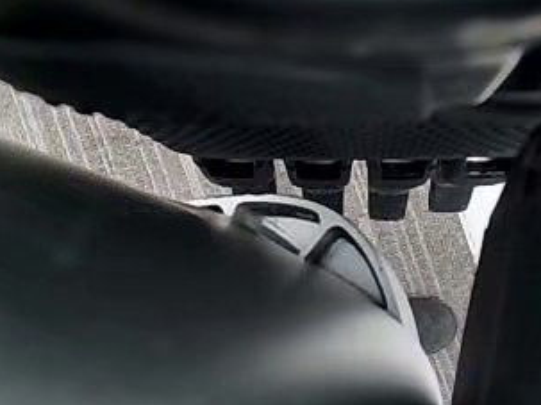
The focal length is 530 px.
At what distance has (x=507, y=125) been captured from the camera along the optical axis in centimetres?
6.4

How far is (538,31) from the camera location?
47 millimetres

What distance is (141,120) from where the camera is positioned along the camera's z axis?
0.08 metres

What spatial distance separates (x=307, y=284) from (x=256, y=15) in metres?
0.04

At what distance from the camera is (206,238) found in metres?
0.07

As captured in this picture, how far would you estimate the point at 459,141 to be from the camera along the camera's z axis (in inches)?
2.82

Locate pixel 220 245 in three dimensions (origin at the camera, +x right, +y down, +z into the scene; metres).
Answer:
(-0.006, 0.005, 0.067)

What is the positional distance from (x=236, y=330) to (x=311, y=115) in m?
0.03

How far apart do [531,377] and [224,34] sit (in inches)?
1.69

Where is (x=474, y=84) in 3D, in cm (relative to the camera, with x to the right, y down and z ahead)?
(2.1, -1.2, 5.5)

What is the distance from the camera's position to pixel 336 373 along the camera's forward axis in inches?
2.43

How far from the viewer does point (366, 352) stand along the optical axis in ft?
0.23

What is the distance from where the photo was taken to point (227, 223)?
2.96 inches

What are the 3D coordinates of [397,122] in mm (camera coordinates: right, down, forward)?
(16, -10, 69)

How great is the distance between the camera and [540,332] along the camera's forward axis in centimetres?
4.4
